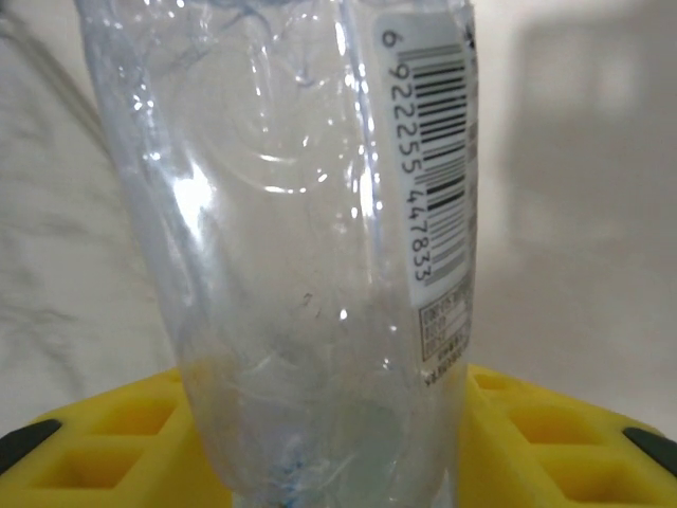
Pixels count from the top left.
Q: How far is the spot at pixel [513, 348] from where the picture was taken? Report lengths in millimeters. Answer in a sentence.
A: That's 533 millimetres.
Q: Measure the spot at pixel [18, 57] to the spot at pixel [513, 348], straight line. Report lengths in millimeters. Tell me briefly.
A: approx 698 millimetres
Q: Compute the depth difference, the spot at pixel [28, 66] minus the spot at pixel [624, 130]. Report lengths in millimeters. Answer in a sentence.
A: I'd say 135 millimetres.
